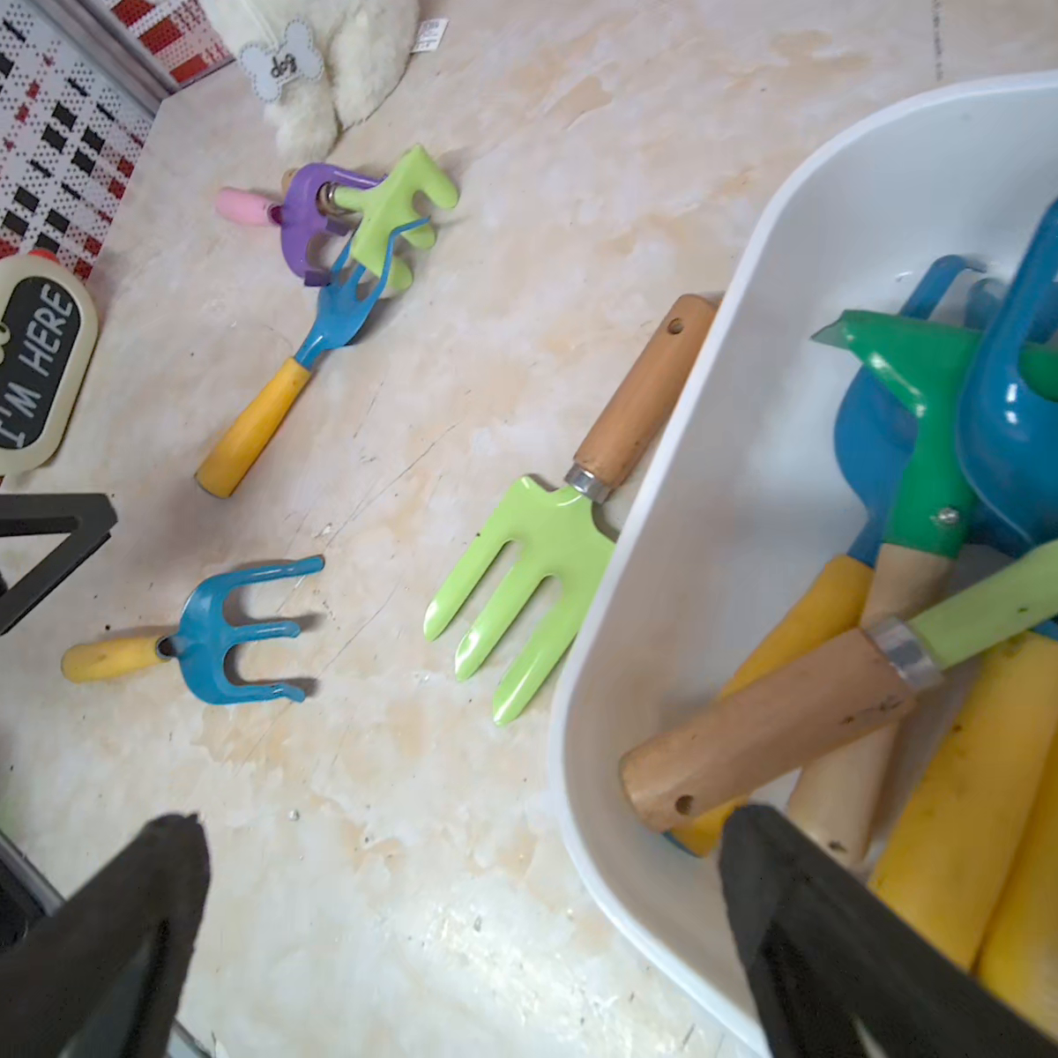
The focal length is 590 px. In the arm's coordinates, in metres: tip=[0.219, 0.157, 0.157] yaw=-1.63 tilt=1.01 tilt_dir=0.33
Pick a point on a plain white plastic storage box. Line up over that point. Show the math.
Plain white plastic storage box: pixel (942, 178)
Spot straight below the gripper: (634, 842)
Error right in the picture ≈ 0.121 m
Error up in the picture ≈ 0.182 m
Picture right, in the arm's axes = (cos(yaw), sin(yaw)) = (cos(-1.63), sin(-1.63)) = (-0.059, -0.998)
Picture up, in the arm's axes = (-sin(yaw), cos(yaw)) = (0.998, -0.059)
Move = error right × picture right + error up × picture up = 0.121 × (-0.059, -0.998) + 0.182 × (0.998, -0.059) = (0.174, -0.131) m
Target = tip + move = (0.219, 0.157) + (0.174, -0.131) = (0.393, 0.026) m
Length of the move = √(0.174² + (-0.131)²) = 0.218 m
Lined up before the move (within 0.02 m)? 0.218 ≥ 0.02, so no
